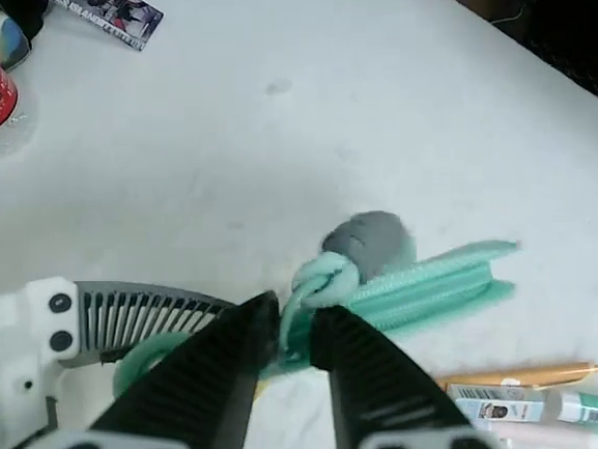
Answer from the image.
### Verify: the point at x=221, y=251 has smaller depth from the camera than the printed card at x=98, y=3.
Yes

### What's the depth to the point at x=541, y=316 in inches? Tell me briefly.
13.9 in.

### Could you estimate how far the point at x=250, y=190 is from the camera in inches? Tell me briefly.
Somewhere near 15.5 in.

### what is distance of the point at x=129, y=75 to the camera
Measure in inches. Tell me briefly.
Approximately 17.5 in.

### Estimate how far from the lens the point at x=335, y=170 is. Measure in inches. Tell me briefly.
Estimated at 15.9 in.

### Which one is less deep in the scene, the point at x=482, y=29 or the point at x=232, y=315? Tell me briefly.
The point at x=232, y=315 is in front.

### Length of the straight line joining the printed card at x=98, y=3 and the point at x=541, y=316 in inches? Tell me briefly.
It comes to 18.8 in.

### Measure how far the point at x=482, y=29 and the point at x=232, y=315 are from each other. Measure in inches. Tell me briefly.
Roughly 18.2 in in a straight line.

